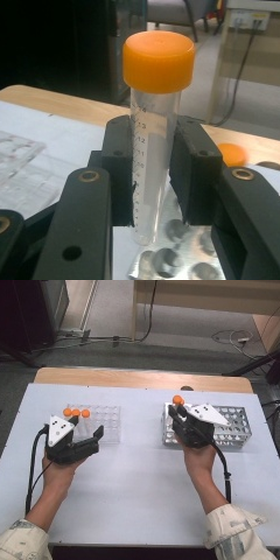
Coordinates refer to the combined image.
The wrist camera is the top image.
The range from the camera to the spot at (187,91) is two thousand sixty-seven millimetres.
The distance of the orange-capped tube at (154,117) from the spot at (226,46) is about one thousand four hundred twenty-one millimetres.
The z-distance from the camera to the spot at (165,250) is one hundred fifty-eight millimetres.
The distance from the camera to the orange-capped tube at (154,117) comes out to seventy-four millimetres.
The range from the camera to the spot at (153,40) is sixty-seven millimetres.
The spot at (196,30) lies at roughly three thousand five hundred nineteen millimetres from the camera.
